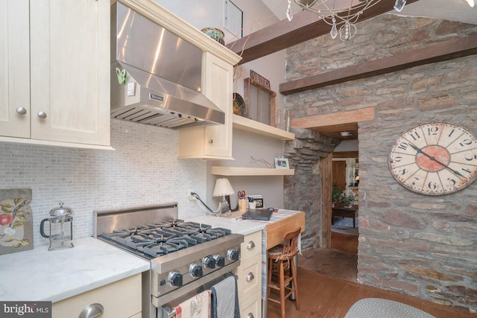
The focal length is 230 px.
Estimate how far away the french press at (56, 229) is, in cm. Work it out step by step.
Edge pixels: (60, 202), (60, 249)
Real span ≈ 25.8 cm
Apparent span = 249 - 202 = 47 px
Distance = focal length × real span / apparent span = 230 × 25.8 / 47 = 126.3 cm
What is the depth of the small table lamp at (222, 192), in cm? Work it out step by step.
Edge pixels: (226, 178), (219, 215)
Real span ≈ 36.9 cm
Apparent span = √((226 - 219)² + (215 - 178)²) = 38 px
Distance = focal length × real span / apparent span = 230 × 36.9 / 38 = 223.3 cm
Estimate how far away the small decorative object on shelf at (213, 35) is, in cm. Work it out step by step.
Edge pixels: (201, 29), (224, 45)
Real span ≈ 23.2 cm
Apparent span = √((224 - 201)² + (45 - 29)²) = 28 px
Distance = focal length × real span / apparent span = 230 × 23.2 / 28 = 190.6 cm
